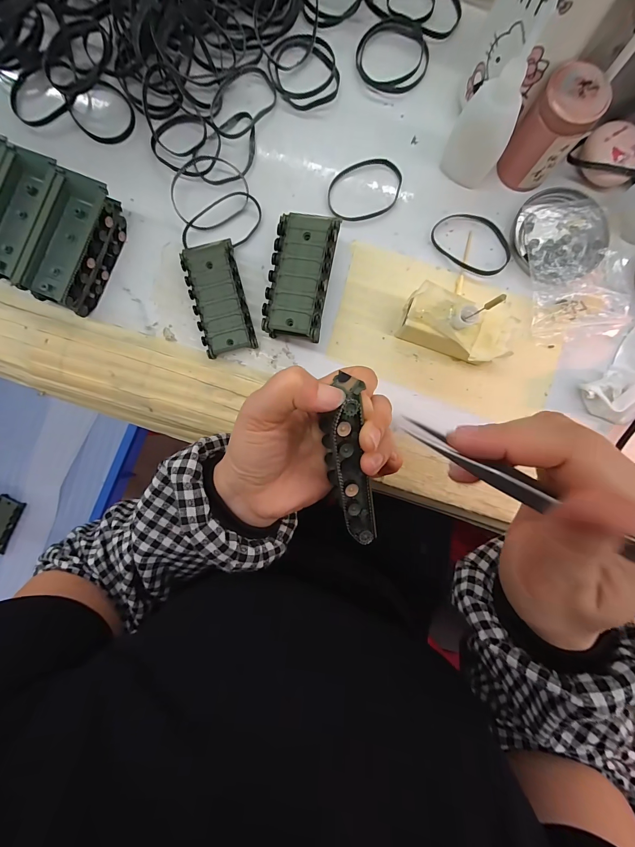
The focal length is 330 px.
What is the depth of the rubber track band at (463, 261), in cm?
28.2
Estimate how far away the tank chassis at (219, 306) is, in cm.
27.7
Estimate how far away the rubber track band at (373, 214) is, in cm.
28.5
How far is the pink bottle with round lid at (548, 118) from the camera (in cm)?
25.4
